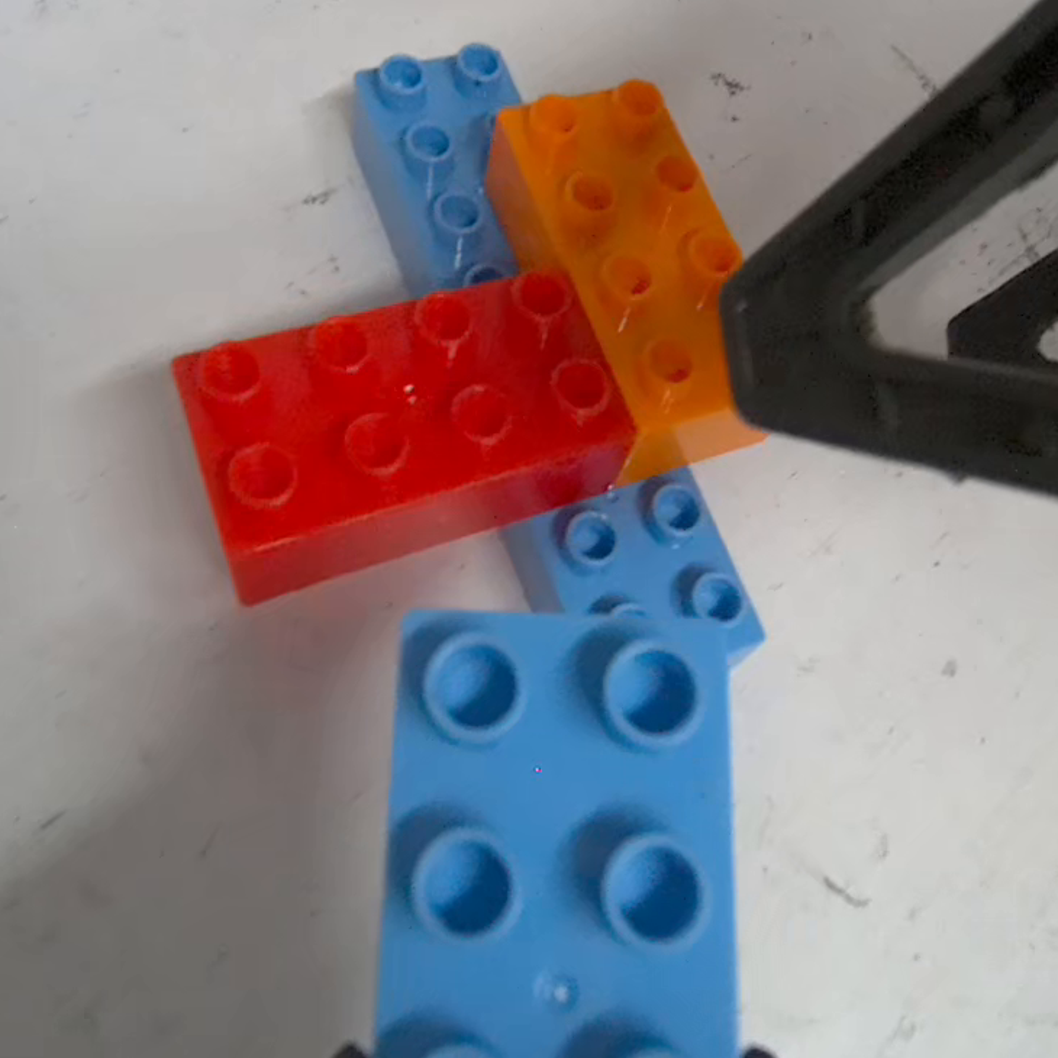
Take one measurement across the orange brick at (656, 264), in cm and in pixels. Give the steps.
Physical size ≈ 2.8 cm
Edge pixels: (578, 301), (729, 231)
Size in the image = √((729 − 578)² + (301 − 231)²) = 166 px
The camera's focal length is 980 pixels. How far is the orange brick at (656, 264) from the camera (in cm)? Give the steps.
Depth = focal length × physical size ÷ size in the image = 980 × 2.8 ÷ 166 = 16.5 cm
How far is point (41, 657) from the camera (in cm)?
16.1
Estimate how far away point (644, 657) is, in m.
0.093
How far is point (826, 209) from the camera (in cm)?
9.5
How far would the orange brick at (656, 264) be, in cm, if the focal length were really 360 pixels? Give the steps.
Depth = focal length × physical size ÷ size in the image = 360 × 2.8 ÷ 166 = 6.1 cm
